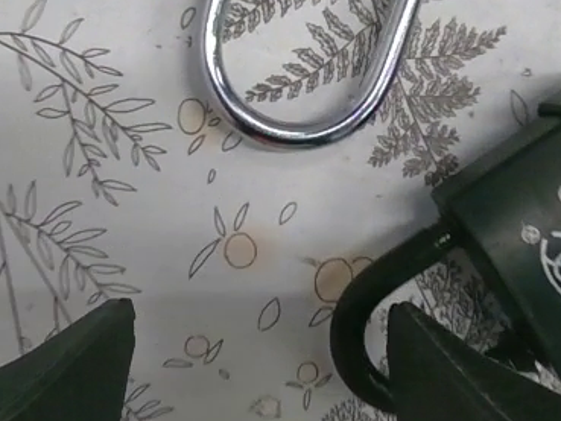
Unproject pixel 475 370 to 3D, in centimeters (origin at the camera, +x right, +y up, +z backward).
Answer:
(3.0, -2.5, -10.2)

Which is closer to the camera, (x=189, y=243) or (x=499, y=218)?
(x=499, y=218)

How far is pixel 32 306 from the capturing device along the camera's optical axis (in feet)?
0.51

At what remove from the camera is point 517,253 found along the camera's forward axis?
5.37 inches

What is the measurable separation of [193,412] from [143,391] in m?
0.01

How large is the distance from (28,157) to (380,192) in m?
0.08

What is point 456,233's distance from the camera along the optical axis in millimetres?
143

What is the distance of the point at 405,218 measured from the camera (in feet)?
0.52

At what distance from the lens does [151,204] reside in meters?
0.15

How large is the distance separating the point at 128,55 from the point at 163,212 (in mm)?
37

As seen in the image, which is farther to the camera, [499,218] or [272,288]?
[272,288]

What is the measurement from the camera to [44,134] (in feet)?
0.50

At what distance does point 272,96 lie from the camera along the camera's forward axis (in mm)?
153

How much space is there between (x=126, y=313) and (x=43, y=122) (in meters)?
0.05

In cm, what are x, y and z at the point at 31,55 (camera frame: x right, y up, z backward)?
(-5.7, 3.5, -14.8)

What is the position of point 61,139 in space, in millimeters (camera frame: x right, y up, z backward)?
(-51, 17, -151)

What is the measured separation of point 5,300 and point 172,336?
4.1cm

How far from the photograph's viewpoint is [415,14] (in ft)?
0.49

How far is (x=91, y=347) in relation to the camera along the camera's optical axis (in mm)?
114

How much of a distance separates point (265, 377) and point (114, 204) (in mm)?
57
